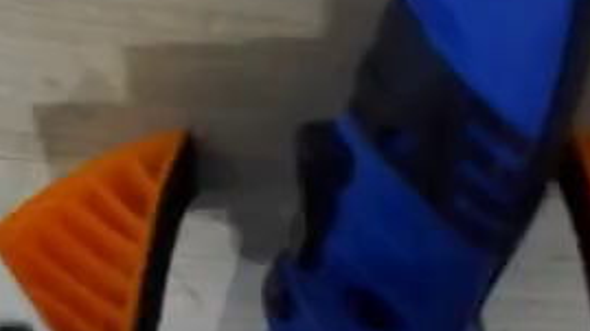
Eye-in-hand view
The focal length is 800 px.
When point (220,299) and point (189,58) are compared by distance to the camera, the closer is point (189,58).
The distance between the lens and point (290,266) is 188 mm.
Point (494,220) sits 181 mm from the camera.
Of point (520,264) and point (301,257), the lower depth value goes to point (301,257).
